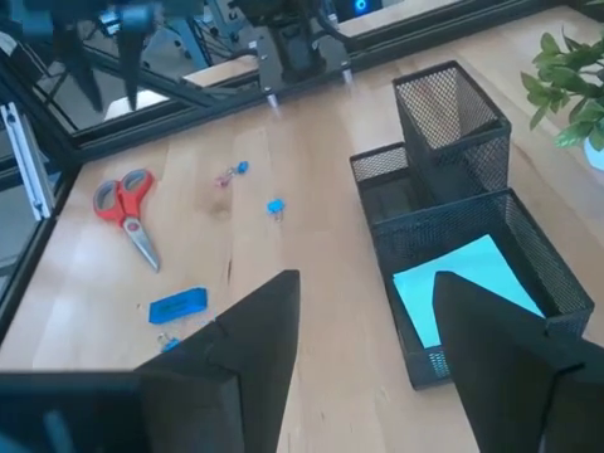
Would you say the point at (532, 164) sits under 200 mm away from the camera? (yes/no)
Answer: No
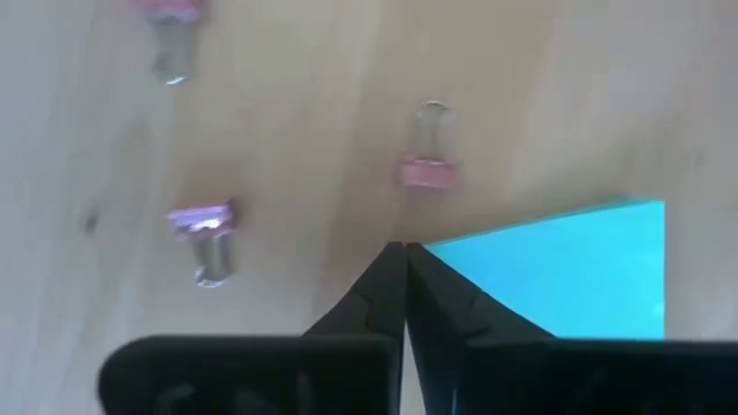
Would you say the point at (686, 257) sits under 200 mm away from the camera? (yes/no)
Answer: Yes
